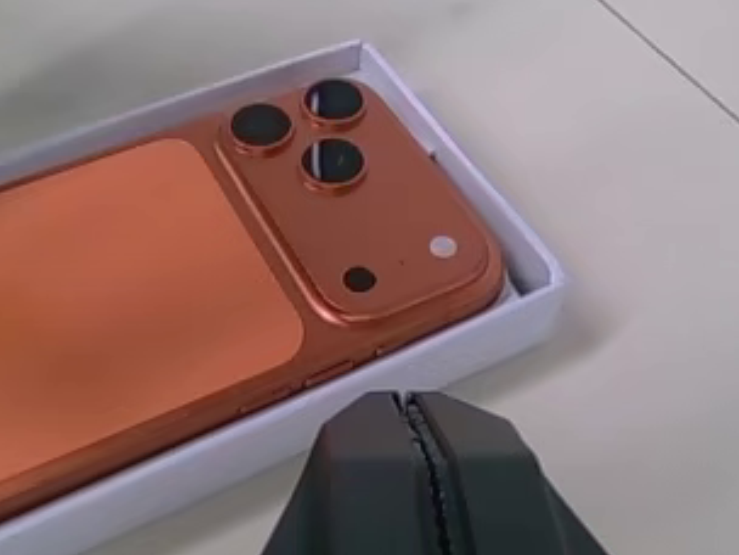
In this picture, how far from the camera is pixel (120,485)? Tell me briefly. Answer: Somewhere near 169 mm.
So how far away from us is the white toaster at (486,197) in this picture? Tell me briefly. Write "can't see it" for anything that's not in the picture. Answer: can't see it
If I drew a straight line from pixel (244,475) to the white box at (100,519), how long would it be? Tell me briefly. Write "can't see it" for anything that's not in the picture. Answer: They're about 30 mm apart.
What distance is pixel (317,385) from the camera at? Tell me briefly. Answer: 188 mm.
